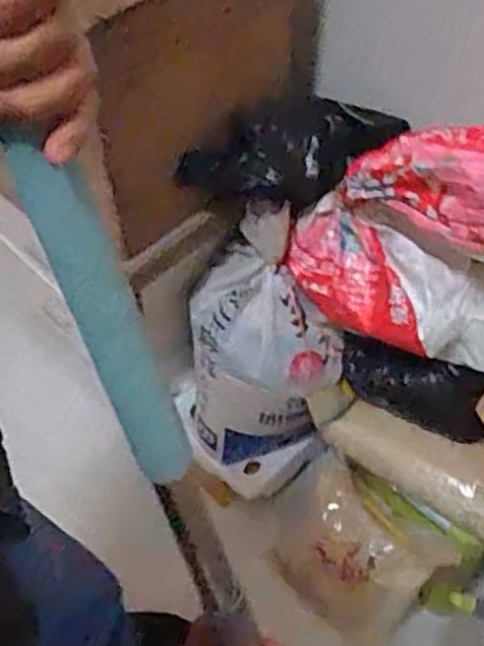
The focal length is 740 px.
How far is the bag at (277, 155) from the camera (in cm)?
101.6
